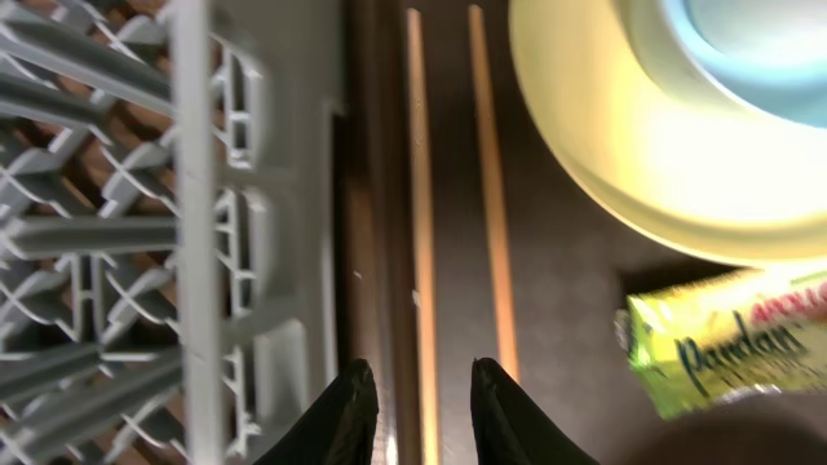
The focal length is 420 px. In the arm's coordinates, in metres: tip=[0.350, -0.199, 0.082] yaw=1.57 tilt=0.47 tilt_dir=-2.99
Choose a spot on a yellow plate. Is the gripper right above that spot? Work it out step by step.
Yellow plate: at (707, 176)
Going straight down, the gripper lands at: (428, 313)
Error right in the picture ≈ 0.111 m
Error up in the picture ≈ 0.058 m
Picture right, in the arm's axes = (cos(yaw), sin(yaw)) = (cos(1.57), sin(1.57)) = (0.001, 1.000)
Picture up, in the arm's axes = (-sin(yaw), cos(yaw)) = (-1.000, 0.001)
Move = error right · picture right + error up · picture up = 0.111 · (0.001, 1.000) + 0.058 · (-1.000, 0.001) = (-0.058, 0.111) m
New position = tip + move = (0.350, -0.199) + (-0.058, 0.111) = (0.292, -0.088) m
Distance to move = √((-0.058)² + 0.111²) = 0.125 m
Lined up (within 0.02 m)? 0.125 ≥ 0.02, so no
